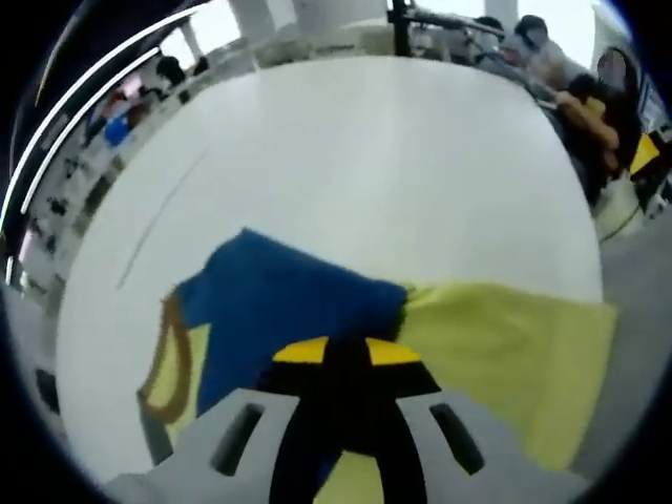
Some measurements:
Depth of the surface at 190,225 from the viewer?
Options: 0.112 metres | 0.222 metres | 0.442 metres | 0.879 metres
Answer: 0.222 metres
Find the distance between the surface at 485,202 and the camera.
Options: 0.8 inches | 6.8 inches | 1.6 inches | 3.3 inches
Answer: 6.8 inches
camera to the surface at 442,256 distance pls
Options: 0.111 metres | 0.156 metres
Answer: 0.156 metres
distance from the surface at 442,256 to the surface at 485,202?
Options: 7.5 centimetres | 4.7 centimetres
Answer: 7.5 centimetres
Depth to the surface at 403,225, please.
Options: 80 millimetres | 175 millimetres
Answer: 175 millimetres
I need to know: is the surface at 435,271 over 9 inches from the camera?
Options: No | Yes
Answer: No
